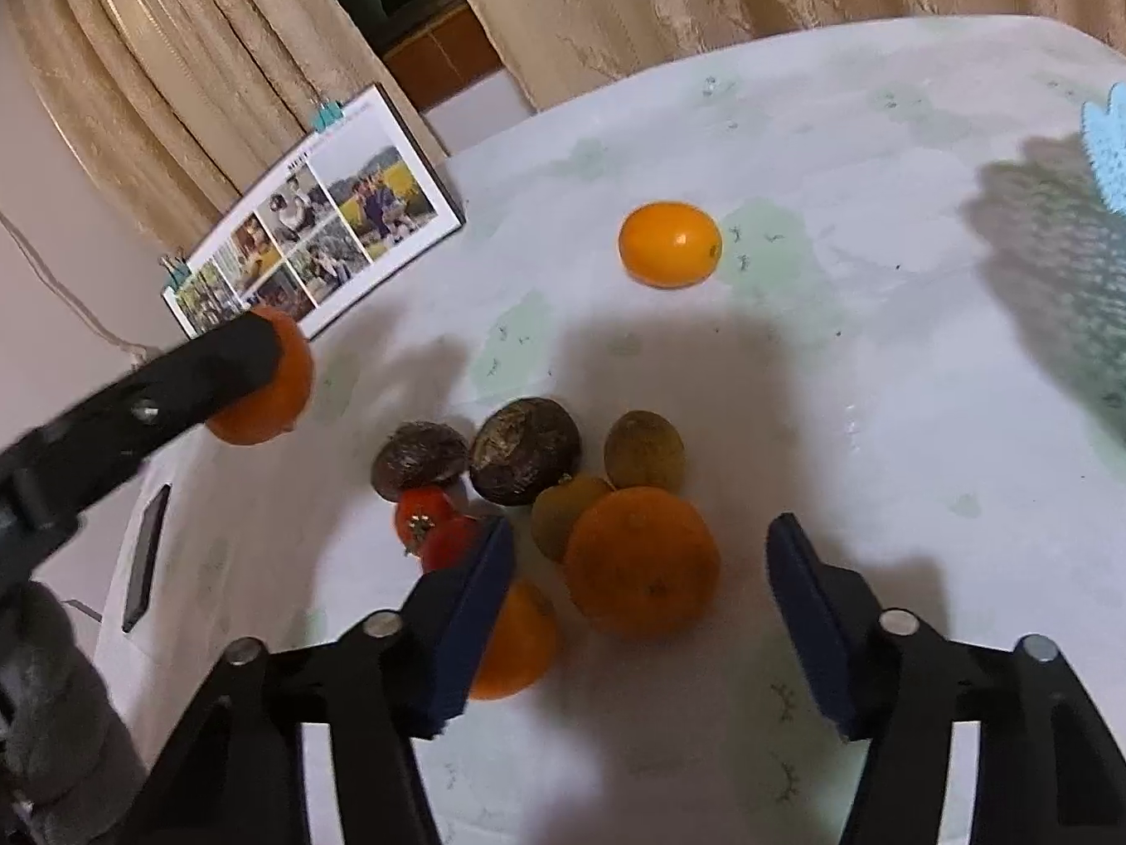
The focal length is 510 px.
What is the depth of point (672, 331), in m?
0.201
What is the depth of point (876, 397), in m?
0.146
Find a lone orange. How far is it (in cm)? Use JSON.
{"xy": [671, 244], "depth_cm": 19.6}
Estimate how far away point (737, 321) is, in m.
0.190
